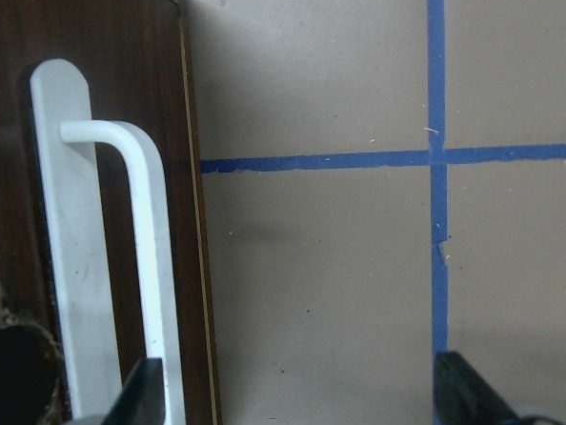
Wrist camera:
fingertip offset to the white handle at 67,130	Left by 7.9 cm, up by 8.4 cm, back by 0.1 cm.
